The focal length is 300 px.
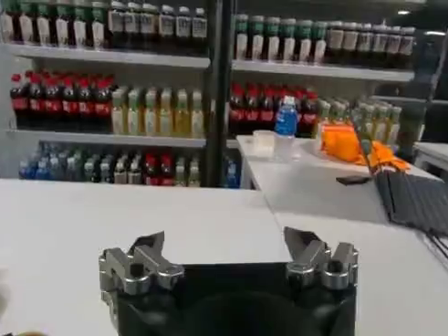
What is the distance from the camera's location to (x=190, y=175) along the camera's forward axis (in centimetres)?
147.3

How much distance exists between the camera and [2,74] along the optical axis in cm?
128.5

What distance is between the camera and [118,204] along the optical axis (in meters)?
0.614

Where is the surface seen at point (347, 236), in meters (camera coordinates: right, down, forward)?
(0.231, 0.129, 0.567)

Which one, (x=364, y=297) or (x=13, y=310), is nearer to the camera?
(x=13, y=310)

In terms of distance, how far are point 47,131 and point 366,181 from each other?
1.303 meters

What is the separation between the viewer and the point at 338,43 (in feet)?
4.590

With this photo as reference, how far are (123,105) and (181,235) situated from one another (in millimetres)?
1020

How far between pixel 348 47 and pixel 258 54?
1.382 ft

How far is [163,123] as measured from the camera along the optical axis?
54.94 inches

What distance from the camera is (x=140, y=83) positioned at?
163.2 centimetres

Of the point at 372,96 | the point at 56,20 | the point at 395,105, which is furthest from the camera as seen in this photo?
the point at 372,96

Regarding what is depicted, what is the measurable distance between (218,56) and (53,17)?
28.77 inches

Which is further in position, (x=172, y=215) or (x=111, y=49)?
(x=111, y=49)

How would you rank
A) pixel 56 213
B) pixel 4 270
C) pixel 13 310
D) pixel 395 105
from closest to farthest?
1. pixel 13 310
2. pixel 4 270
3. pixel 56 213
4. pixel 395 105

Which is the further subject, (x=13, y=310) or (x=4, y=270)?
(x=4, y=270)

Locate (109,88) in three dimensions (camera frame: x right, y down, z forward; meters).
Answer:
(-0.525, -0.362, 1.381)

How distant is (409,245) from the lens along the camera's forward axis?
1.813ft

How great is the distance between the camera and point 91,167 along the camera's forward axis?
1.432m

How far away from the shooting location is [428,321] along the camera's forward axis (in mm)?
382

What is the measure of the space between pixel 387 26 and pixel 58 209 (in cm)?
169.1

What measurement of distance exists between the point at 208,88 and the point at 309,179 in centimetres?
70.3

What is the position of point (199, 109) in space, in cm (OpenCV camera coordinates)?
(-11.1, -27.1, 140.3)
